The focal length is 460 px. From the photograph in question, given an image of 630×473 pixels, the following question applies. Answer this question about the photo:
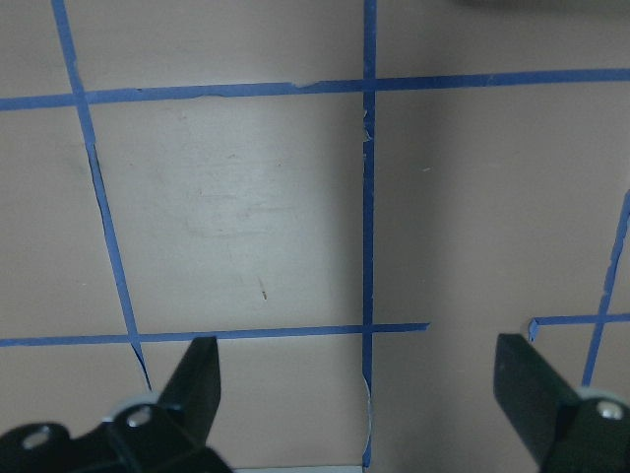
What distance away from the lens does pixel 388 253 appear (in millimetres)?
441

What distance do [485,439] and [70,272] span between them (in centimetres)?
48.5

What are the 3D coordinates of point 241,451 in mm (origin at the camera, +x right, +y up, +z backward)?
(-95, -252, -534)

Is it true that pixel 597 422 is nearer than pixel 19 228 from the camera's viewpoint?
Yes

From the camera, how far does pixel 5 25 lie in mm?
360

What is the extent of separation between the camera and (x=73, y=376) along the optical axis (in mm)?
490

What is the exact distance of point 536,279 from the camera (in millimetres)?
454

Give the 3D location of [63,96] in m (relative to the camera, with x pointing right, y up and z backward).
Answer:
(-0.215, 0.115, -0.381)

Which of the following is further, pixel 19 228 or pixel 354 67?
pixel 19 228

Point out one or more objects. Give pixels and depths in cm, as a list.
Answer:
- table (246, 197): 41.6 cm

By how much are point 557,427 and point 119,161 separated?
39.2 cm

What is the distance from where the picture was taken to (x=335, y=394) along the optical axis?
0.504m

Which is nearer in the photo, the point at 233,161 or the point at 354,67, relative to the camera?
the point at 354,67

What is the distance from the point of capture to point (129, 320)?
46.4cm

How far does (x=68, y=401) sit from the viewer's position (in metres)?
0.503

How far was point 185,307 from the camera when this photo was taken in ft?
1.507

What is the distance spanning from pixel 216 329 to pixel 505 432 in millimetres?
350

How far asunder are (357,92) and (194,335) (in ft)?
0.944
